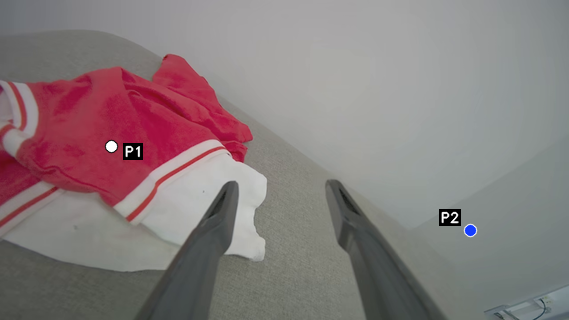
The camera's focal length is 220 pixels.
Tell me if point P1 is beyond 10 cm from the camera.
yes
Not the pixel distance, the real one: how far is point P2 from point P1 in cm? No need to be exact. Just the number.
111
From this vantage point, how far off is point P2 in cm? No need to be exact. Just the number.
81
